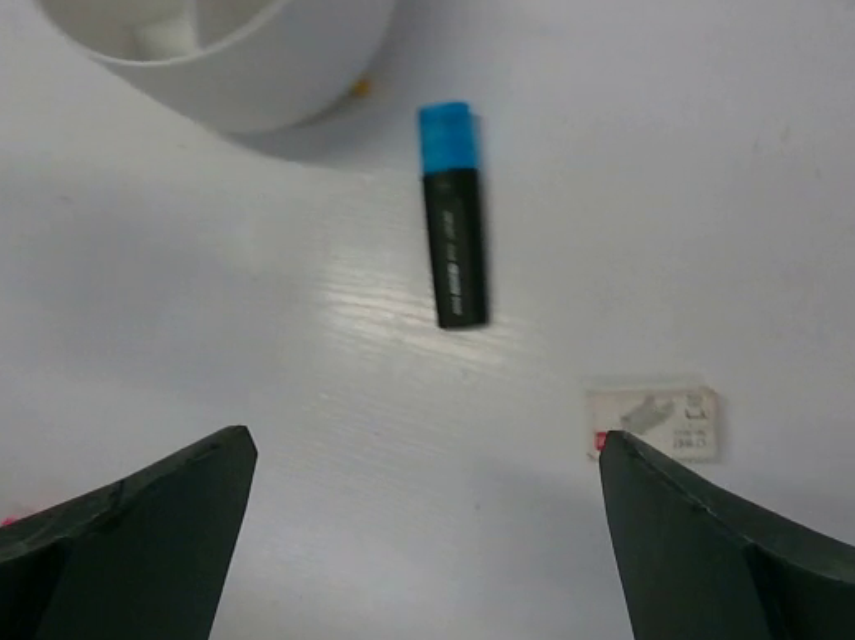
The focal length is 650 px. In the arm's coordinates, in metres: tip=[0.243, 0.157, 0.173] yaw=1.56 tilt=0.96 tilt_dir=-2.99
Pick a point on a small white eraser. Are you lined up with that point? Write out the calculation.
Small white eraser: pixel (652, 421)
Spot straight below the gripper: (517, 425)
Error right in the image ≈ 0.061 m
Error up in the image ≈ 0.002 m
Image right, in the arm's axes = (cos(yaw), sin(yaw)) = (cos(1.56), sin(1.56)) = (0.011, 1.000)
Image up, in the arm's axes = (-sin(yaw), cos(yaw)) = (-1.000, 0.011)
Move = error right × image right + error up × image up = 0.061 × (0.011, 1.000) + 0.002 × (-1.000, 0.011) = (-0.001, 0.061) m
New position = tip + move = (0.243, 0.157) + (-0.001, 0.061) = (0.242, 0.218) m
Distance to move = √((-0.001)² + 0.061²) = 0.061 m
Lined up (within 0.02 m)? 0.061 ≥ 0.02, so no
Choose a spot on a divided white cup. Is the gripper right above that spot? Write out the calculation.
Divided white cup: pixel (236, 53)
Spot straight below the gripper: (517, 425)
Error right in the image ≈ -0.093 m
Error up in the image ≈ 0.142 m
Image right, in the arm's axes = (cos(yaw), sin(yaw)) = (cos(1.56), sin(1.56)) = (0.011, 1.000)
Image up, in the arm's axes = (-sin(yaw), cos(yaw)) = (-1.000, 0.011)
Move = error right × image right + error up × image up = -0.093 × (0.011, 1.000) + 0.142 × (-1.000, 0.011) = (-0.143, -0.091) m
New position = tip + move = (0.243, 0.157) + (-0.143, -0.091) = (0.100, 0.066) m
Distance to move = √((-0.143)² + (-0.091)²) = 0.169 m
Lined up (within 0.02 m)? 0.169 ≥ 0.02, so no
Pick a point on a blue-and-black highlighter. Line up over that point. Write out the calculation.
Blue-and-black highlighter: pixel (453, 216)
Spot straight below the gripper: (517, 425)
Error right in the image ≈ -0.027 m
Error up in the image ≈ 0.096 m
Image right, in the arm's axes = (cos(yaw), sin(yaw)) = (cos(1.56), sin(1.56)) = (0.011, 1.000)
Image up, in the arm's axes = (-sin(yaw), cos(yaw)) = (-1.000, 0.011)
Move = error right × image right + error up × image up = -0.027 × (0.011, 1.000) + 0.096 × (-1.000, 0.011) = (-0.096, -0.026) m
New position = tip + move = (0.243, 0.157) + (-0.096, -0.026) = (0.147, 0.131) m
Distance to move = √((-0.096)² + (-0.026)²) = 0.099 m
Lined up already (within 0.02 m)? 0.099 ≥ 0.02, so no
